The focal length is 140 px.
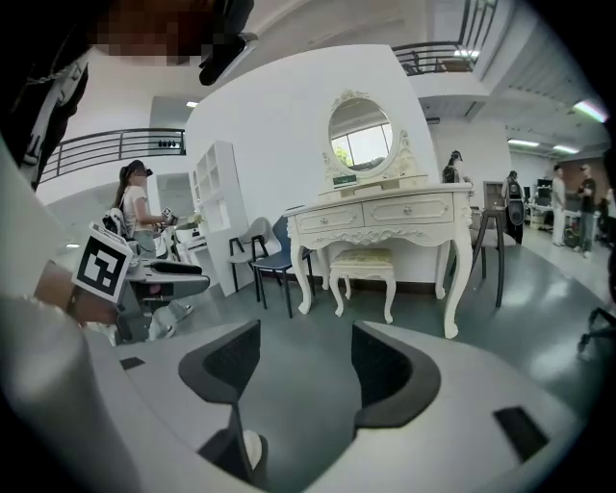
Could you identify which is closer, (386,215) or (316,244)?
(386,215)

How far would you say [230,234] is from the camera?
151.2cm

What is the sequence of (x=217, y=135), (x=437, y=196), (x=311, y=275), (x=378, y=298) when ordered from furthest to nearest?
(x=217, y=135), (x=311, y=275), (x=378, y=298), (x=437, y=196)

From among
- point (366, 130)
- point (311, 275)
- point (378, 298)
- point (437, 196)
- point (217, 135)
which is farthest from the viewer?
point (217, 135)

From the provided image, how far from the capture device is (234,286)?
60.47 inches

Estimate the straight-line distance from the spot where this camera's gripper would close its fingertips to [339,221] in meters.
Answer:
0.65

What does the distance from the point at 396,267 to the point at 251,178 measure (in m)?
1.61

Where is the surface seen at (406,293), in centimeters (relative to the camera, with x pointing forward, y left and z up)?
(96.5, -76.3, -34.5)

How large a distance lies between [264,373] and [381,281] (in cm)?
100.9

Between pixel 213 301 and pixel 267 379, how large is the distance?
119.6cm

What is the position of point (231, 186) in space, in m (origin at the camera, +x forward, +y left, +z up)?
(1.487, 0.868, 0.712)

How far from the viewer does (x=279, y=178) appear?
1245 millimetres

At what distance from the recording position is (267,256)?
1.37 m

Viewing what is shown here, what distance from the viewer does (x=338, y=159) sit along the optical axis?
92.4cm

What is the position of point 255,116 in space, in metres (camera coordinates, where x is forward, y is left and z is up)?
(1.152, 0.532, 1.356)

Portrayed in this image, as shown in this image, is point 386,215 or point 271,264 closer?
point 386,215

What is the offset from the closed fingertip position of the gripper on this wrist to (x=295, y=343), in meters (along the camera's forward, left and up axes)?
(0.671, 0.066, -0.513)

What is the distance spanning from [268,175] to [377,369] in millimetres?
1520

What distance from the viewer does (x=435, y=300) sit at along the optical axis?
78.5 centimetres

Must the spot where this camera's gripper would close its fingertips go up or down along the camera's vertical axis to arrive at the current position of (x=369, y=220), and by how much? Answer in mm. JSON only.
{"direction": "up", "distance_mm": 182}

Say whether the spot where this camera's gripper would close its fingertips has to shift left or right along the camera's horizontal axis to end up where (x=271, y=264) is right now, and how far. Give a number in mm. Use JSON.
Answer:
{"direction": "left", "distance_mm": 247}

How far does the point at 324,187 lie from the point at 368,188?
1.388 ft

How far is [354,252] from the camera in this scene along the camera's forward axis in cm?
87.1

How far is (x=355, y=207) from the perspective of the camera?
0.64 meters

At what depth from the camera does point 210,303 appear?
136.8 cm

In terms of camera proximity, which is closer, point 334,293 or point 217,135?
point 334,293

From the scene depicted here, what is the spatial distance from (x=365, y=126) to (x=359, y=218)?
27.81 inches
